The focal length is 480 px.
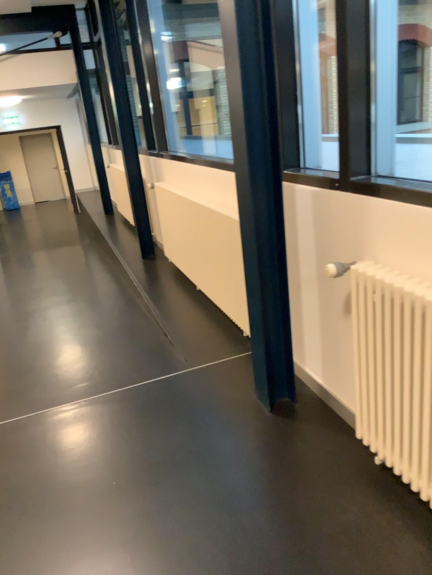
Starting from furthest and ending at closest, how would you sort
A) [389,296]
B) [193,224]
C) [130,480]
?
[193,224], [130,480], [389,296]

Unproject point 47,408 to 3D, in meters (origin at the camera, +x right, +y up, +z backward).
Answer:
(-0.92, -0.70, -2.60)

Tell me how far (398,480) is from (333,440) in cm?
34

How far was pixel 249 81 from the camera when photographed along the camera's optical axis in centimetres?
193

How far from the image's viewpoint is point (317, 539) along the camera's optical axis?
5.33 ft

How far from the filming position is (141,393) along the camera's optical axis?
8.69ft

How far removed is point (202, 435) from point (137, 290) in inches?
95.7

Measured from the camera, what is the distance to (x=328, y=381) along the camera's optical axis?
2311mm

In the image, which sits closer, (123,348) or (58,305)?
(123,348)

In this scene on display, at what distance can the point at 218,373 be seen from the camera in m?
2.76

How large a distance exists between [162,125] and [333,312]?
326 centimetres

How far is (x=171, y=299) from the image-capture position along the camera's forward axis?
157 inches

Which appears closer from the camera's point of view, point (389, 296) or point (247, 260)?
point (389, 296)

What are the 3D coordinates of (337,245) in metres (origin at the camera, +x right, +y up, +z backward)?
(0.51, 0.15, -1.98)

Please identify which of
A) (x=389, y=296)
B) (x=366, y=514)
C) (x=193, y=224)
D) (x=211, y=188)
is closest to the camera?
(x=389, y=296)

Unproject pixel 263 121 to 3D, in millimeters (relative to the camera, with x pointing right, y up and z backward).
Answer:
(200, 664, -1971)

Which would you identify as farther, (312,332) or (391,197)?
(312,332)

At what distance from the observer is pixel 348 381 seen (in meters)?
2.11

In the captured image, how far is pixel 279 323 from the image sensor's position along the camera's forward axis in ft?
7.20

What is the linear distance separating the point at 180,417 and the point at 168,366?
1.89ft

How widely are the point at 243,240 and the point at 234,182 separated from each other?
315 millimetres

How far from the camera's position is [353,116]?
182 centimetres

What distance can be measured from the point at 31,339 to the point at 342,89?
294 cm
